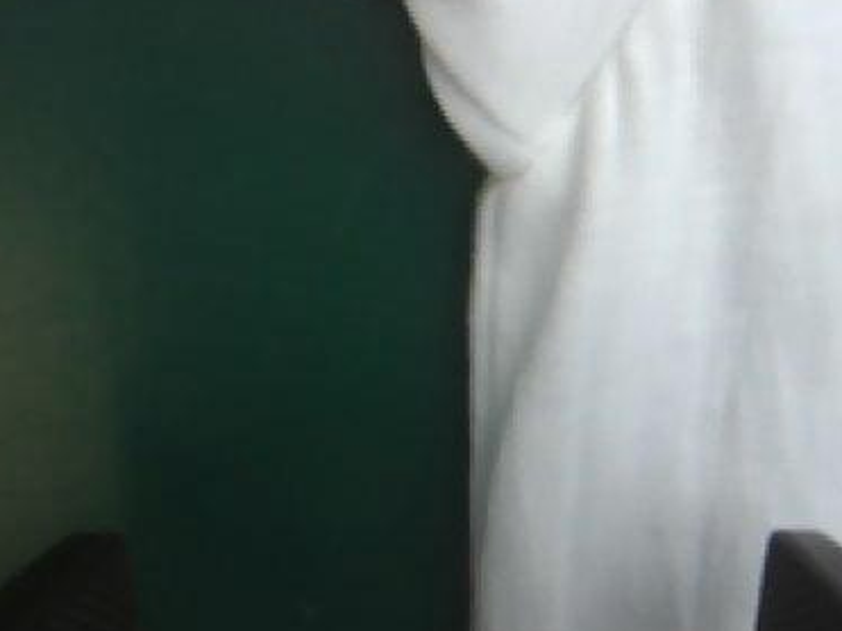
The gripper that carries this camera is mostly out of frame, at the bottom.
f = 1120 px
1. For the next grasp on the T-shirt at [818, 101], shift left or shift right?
Confirmed: right.
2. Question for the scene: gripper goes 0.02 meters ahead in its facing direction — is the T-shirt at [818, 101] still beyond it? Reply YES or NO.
YES
